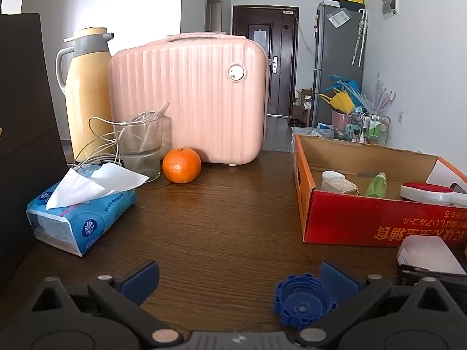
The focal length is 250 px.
Operator: From the camera's view, the space between the blue toothed cap @ (301,307) and the yellow thermos lies on which side of the yellow thermos, left or right?
Robot: right
Operator: Counting sideways only, which of the blue tissue pack or the blue toothed cap @ (301,307) sits farther from the right side of the frame?
Robot: the blue tissue pack
Operator: Suppose both were swapped for identical balls at the same spots. Which ball would appear tinier, the yellow thermos or the blue tissue pack?
Robot: the yellow thermos
Operator: Dragging both straight at the camera, does the orange @ (181,165) reach it before the blue tissue pack?
Robot: no
Operator: If a robot correctly reported which side of the orange @ (181,165) the blue tissue pack is on, what did it report, left or right?
Robot: left
Operator: If you were aiming the camera, would you swing it left or right to put the yellow thermos dead centre?
Robot: left
